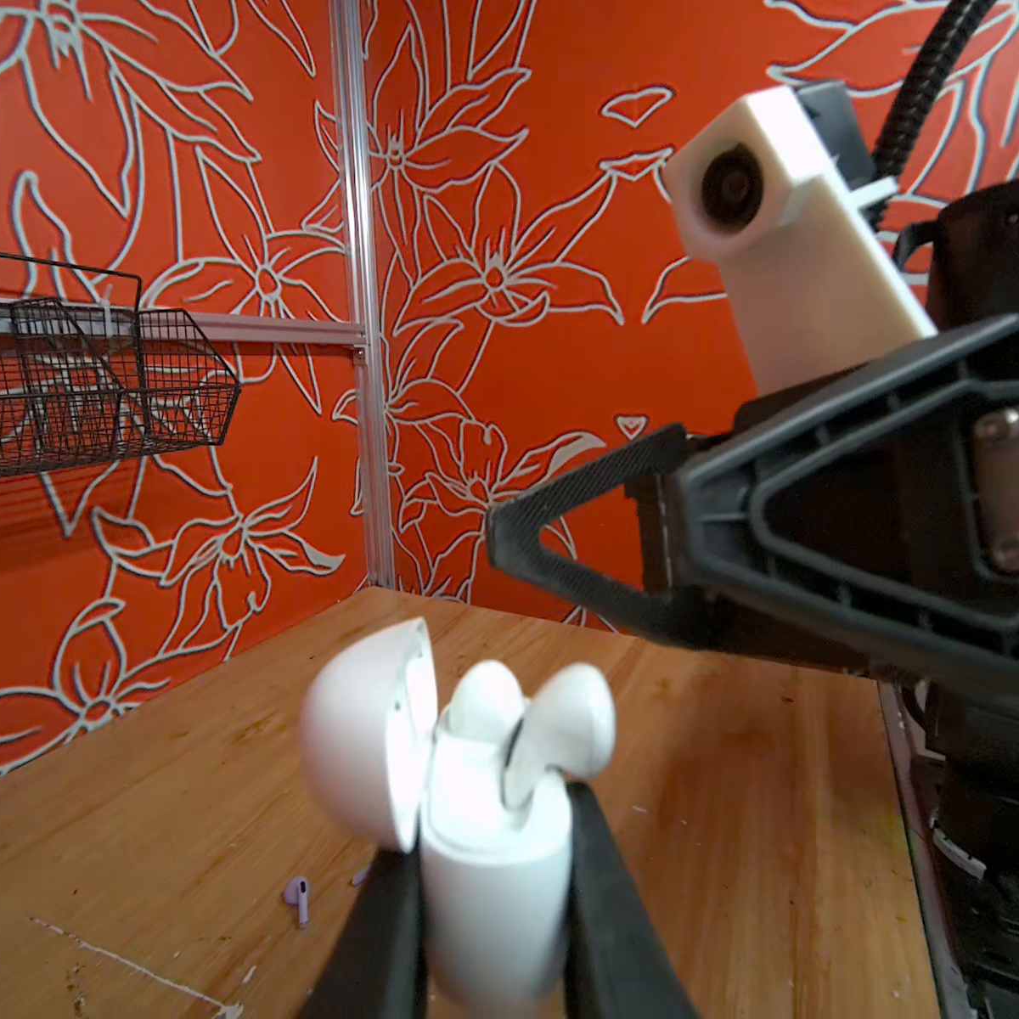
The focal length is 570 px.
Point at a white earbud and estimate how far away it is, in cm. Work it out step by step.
Position in the image: (570, 719)
Edges: (520, 726), (610, 756)
Apparent span = √((610 − 520)² + (756 − 726)²) = 95 px
True span ≈ 1.3 cm
Depth = focal length × true span / apparent span = 570 × 1.3 / 95 = 7.8 cm
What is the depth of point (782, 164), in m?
0.142
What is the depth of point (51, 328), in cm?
54.7
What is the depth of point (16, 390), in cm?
54.0
